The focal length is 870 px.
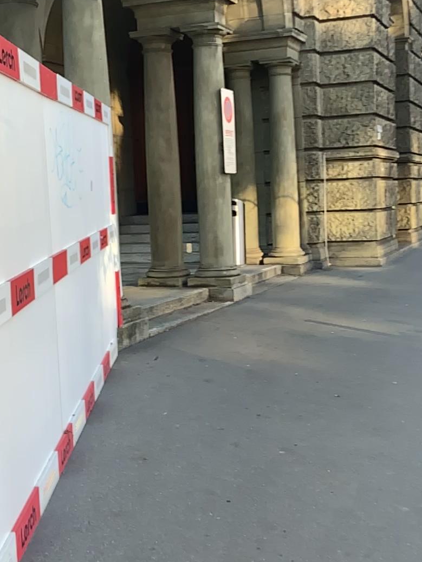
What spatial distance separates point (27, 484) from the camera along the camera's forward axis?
12.7ft

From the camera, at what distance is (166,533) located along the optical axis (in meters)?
3.76

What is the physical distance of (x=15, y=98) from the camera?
3.81 meters

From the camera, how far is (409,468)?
4.40 metres

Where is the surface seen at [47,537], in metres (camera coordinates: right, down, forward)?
(-0.69, 1.09, 3.75)

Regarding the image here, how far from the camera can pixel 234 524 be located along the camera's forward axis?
3.82 m

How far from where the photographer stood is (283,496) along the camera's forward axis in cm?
412

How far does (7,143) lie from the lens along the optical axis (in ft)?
11.8

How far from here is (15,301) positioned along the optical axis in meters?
3.70

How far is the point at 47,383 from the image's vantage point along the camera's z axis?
4457 millimetres

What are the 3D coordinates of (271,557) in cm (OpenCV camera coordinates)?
(24, 111, 349)
